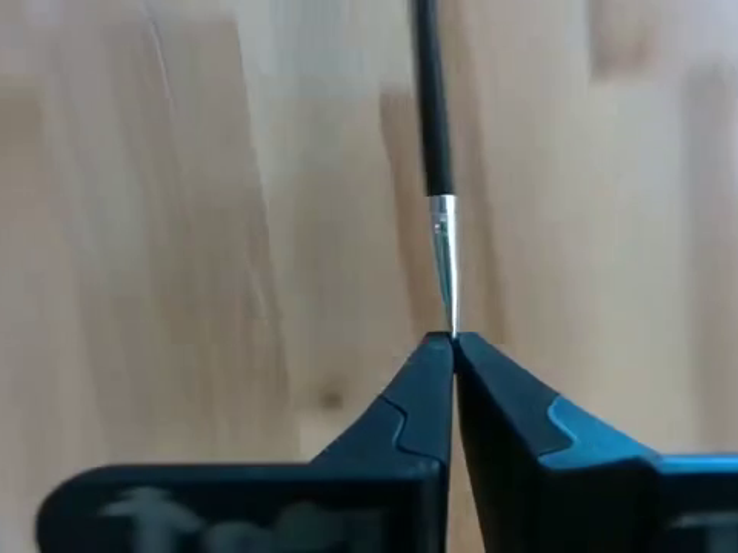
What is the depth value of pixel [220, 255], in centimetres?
11.4 centimetres
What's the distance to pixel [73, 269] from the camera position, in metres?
0.112 metres
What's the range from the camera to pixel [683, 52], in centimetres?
11.9 centimetres
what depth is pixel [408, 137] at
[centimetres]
11.5 centimetres
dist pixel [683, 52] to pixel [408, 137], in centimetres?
7.5 centimetres
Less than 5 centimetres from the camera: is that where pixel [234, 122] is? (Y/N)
N
